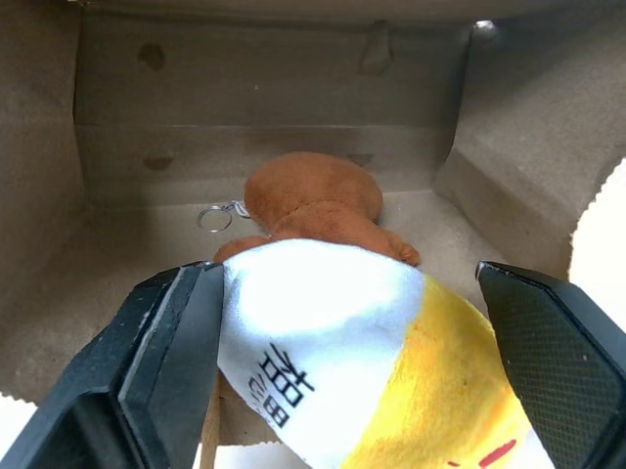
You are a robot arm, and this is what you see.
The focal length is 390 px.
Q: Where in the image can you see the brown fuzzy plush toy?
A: (307, 194)
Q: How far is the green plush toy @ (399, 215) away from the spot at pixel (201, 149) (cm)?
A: not in frame
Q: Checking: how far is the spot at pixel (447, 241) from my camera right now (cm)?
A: 18.3 cm
